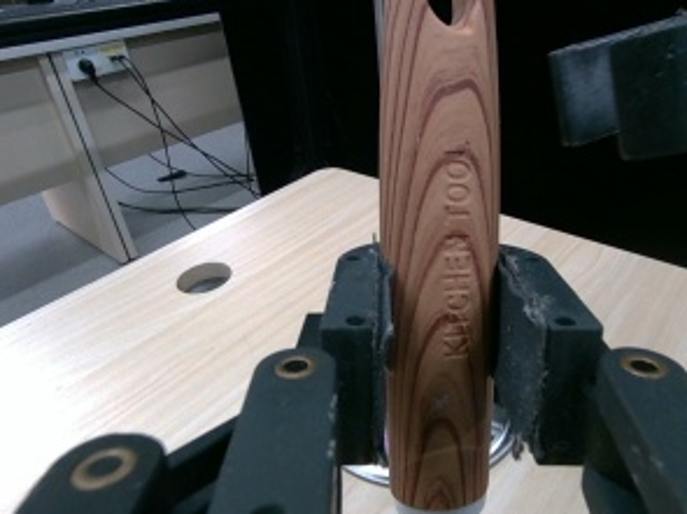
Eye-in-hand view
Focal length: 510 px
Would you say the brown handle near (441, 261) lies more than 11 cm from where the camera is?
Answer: nope
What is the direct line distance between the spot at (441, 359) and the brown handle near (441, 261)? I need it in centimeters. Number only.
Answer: 1.8
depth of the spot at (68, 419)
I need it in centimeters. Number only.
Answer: 34.8
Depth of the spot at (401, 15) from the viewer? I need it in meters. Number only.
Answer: 0.077
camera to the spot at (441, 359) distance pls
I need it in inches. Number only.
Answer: 3.4
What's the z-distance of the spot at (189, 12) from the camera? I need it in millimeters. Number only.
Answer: 1248
